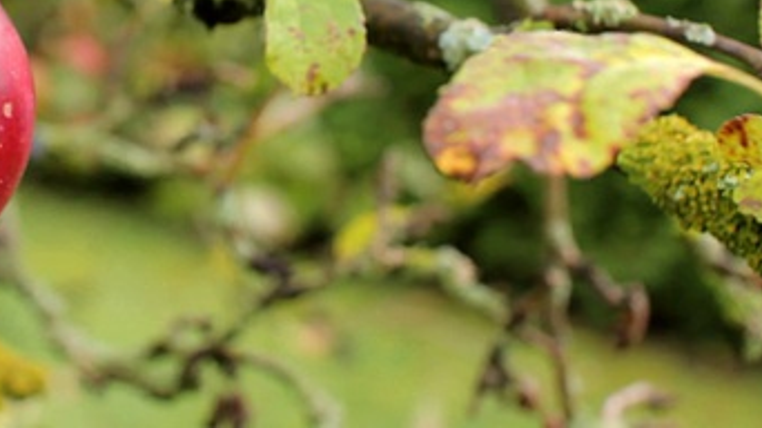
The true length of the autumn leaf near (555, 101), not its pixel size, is 5.7 cm.
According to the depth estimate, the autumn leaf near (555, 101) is 38.4 cm from the camera.
